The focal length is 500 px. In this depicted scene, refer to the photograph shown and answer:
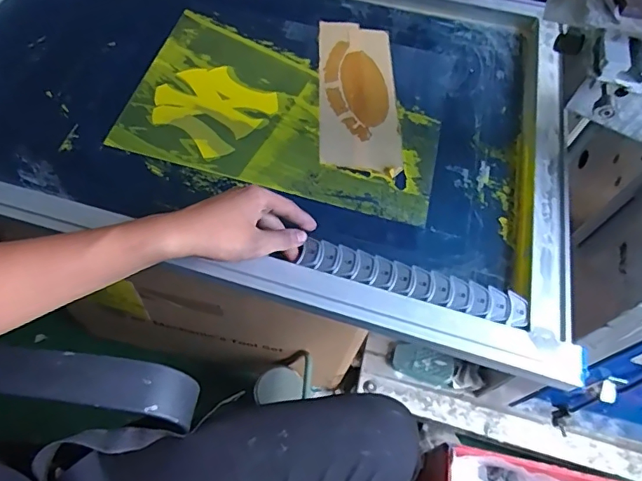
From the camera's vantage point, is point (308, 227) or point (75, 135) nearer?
point (308, 227)

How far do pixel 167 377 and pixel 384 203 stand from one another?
0.31 meters

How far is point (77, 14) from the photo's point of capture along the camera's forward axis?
2.331ft

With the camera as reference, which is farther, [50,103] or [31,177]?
[50,103]

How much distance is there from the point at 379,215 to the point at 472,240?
10.5 cm

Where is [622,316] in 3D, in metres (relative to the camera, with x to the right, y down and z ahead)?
(0.348, 0.085, 0.623)

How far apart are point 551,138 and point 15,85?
704mm

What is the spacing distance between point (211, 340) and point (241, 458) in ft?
1.45

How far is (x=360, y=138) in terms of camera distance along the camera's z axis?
2.086 ft

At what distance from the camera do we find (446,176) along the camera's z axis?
62.0cm

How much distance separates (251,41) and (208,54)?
0.07m

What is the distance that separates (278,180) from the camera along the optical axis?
59.2cm

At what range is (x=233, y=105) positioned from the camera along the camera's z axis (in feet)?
2.14

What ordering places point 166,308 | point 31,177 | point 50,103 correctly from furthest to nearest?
1. point 166,308
2. point 50,103
3. point 31,177

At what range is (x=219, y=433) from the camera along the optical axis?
537mm

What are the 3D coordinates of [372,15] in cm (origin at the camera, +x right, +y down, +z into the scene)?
(7.8, -35.5, 76.8)

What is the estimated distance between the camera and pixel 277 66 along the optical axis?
2.246ft

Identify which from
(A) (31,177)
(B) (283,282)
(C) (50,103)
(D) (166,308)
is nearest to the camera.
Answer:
(B) (283,282)

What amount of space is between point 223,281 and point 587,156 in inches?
24.73

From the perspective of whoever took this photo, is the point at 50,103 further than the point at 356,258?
Yes

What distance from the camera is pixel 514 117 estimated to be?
0.68 metres

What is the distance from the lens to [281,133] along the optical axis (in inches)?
24.69

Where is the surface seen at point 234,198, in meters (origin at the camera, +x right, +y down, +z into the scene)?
(-0.084, -0.041, 0.469)
